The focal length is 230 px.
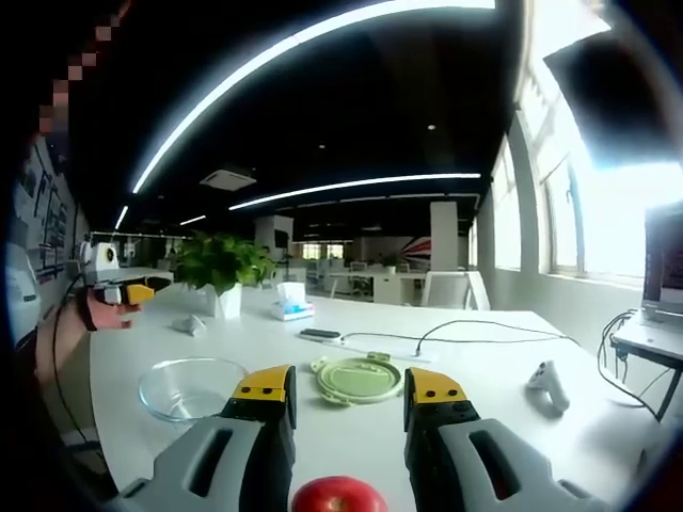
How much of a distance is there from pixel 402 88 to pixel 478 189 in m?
3.437

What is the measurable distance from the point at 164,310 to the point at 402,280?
3.092 metres

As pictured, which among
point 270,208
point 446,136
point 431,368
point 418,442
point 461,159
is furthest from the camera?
point 270,208

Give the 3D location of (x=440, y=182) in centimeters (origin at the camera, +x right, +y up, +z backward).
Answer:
(185.7, 170.9, -436.8)

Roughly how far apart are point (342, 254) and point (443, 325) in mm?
4552

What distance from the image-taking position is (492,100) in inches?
68.67

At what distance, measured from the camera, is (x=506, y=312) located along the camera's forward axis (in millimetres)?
877

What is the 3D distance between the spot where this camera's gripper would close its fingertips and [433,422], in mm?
69

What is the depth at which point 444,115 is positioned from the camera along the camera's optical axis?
223.8 centimetres

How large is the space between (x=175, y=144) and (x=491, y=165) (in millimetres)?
5378

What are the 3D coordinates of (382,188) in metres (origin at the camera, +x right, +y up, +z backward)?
(0.638, 1.616, -4.685)

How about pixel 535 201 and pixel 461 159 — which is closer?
pixel 535 201

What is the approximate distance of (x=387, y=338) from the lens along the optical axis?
0.628m

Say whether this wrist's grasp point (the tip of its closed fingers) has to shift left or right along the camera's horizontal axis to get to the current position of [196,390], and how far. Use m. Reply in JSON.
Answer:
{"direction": "left", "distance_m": 0.273}

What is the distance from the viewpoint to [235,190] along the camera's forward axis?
4.340m

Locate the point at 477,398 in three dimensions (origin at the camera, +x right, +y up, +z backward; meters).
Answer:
(0.210, -0.229, -0.289)

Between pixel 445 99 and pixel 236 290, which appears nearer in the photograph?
pixel 236 290

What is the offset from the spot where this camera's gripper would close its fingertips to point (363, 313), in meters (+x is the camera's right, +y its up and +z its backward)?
(0.033, -0.161, -0.836)

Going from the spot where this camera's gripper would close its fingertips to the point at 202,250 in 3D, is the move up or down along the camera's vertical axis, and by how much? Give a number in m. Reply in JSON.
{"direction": "up", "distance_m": 0.097}

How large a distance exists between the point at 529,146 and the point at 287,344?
2.520 metres

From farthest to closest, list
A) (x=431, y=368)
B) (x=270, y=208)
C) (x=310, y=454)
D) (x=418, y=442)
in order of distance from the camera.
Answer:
(x=270, y=208) > (x=431, y=368) > (x=310, y=454) > (x=418, y=442)

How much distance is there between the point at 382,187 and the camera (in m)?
4.670

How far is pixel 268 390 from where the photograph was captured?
0.077 meters

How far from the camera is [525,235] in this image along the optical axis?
1905mm

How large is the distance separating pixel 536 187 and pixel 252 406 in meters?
2.374

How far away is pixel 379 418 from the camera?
0.268m

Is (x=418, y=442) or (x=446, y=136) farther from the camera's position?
(x=446, y=136)
